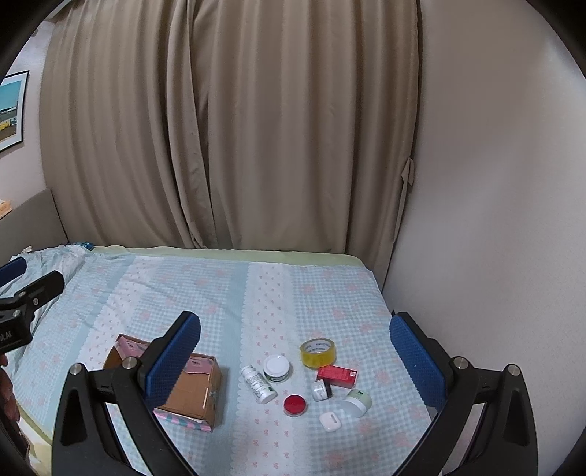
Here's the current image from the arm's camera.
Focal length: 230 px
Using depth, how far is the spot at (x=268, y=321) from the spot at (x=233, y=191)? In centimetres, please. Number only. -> 59.1
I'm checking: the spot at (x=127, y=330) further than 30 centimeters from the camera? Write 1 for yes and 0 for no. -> 1
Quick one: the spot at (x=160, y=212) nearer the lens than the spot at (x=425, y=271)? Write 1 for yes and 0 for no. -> 0
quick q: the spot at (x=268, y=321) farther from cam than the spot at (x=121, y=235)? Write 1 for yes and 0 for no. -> 0
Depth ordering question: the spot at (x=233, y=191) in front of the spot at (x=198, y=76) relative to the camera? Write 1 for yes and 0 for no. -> 0
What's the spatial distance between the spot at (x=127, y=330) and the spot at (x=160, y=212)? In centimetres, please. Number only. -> 58.0
